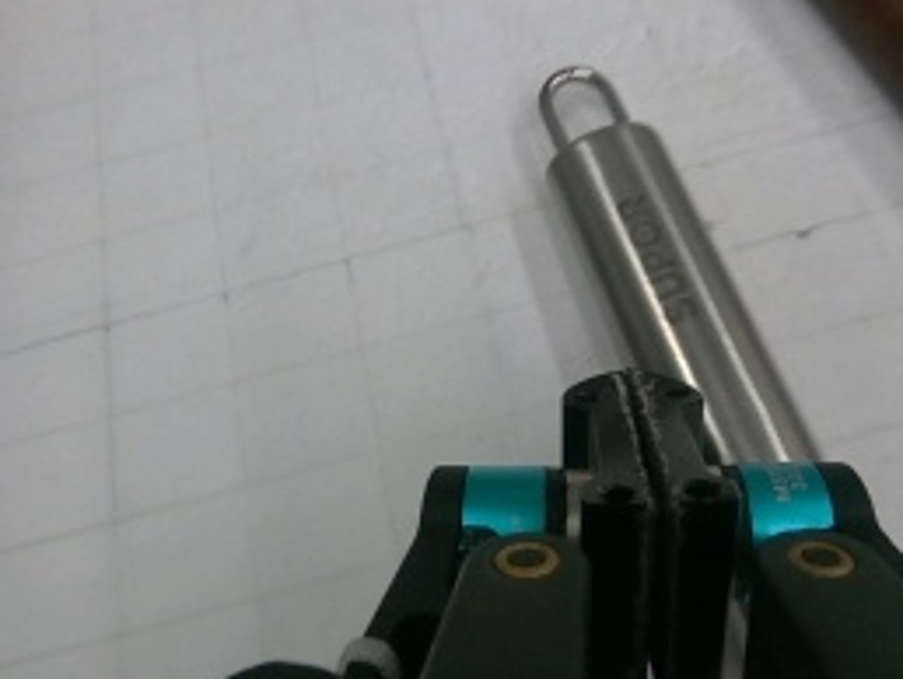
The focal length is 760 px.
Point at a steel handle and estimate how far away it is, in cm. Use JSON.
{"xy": [659, 271], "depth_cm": 12.7}
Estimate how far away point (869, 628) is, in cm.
6.1
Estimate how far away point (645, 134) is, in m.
0.139
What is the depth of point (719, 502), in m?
0.075
